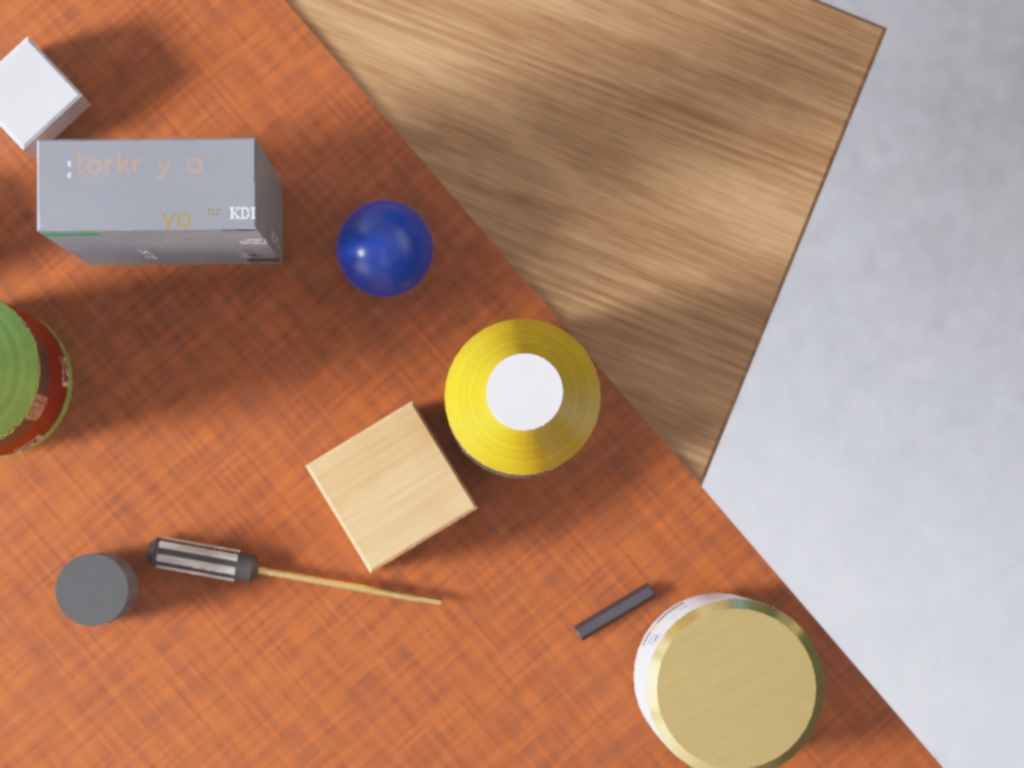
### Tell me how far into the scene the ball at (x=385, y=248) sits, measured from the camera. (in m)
1.43

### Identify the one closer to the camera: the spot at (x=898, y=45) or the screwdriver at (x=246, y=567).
screwdriver at (x=246, y=567)

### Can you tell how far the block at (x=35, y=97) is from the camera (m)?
1.44

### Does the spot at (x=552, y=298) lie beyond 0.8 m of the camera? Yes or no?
Yes

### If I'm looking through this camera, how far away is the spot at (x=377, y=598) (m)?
1.47

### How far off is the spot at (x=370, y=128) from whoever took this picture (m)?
1.47

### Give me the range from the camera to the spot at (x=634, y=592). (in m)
1.46

